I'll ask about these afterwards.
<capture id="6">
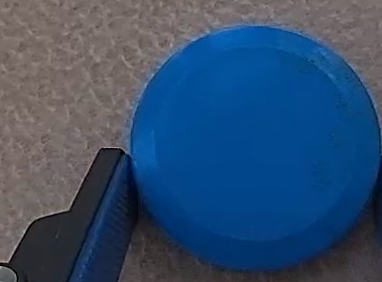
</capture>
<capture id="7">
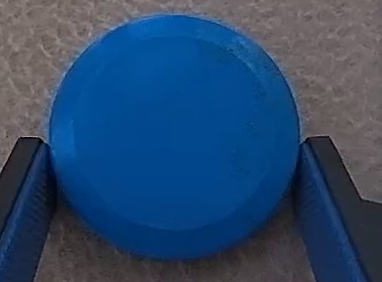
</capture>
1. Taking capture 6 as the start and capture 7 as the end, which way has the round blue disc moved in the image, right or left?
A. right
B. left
B
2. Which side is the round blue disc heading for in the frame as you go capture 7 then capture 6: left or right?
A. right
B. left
A
